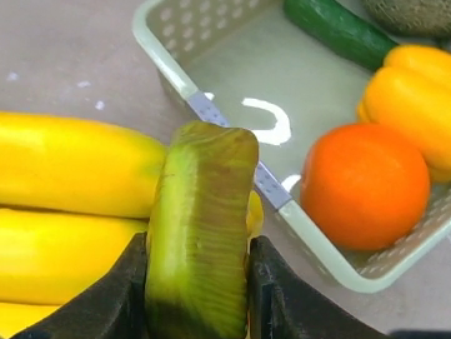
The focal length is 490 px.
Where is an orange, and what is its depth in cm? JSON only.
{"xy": [365, 188], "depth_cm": 27.1}
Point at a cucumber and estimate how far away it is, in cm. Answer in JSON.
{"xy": [312, 9], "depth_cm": 34.8}
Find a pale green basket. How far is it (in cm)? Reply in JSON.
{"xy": [237, 63], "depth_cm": 36.5}
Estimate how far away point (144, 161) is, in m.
0.157
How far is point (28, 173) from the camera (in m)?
0.156
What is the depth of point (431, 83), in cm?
29.5
